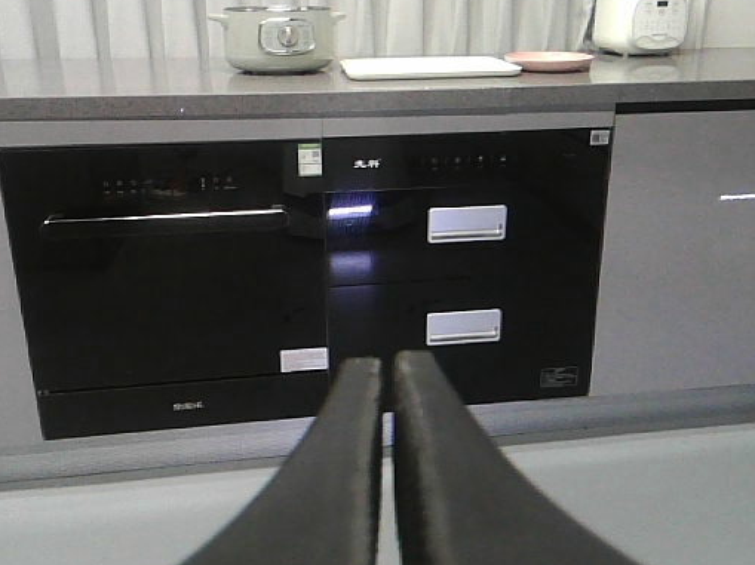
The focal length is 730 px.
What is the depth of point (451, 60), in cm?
176.7
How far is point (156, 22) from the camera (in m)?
1.923
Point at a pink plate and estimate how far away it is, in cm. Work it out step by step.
Pixel: (542, 61)
Opposite edges: (508, 62), (591, 62)
Apparent span = 591 - 508 = 83 px
Real span ~ 17.9 cm
Depth = focal length * real span / apparent span = 730 * 17.9 / 83 = 157.4 cm
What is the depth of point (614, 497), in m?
1.525
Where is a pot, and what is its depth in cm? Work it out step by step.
Pixel: (269, 39)
Opposite edges: (276, 6), (276, 73)
Apparent span = 73 - 6 = 67 px
Real span ~ 13.6 cm
Depth = focal length * real span / apparent span = 730 * 13.6 / 67 = 148.2 cm
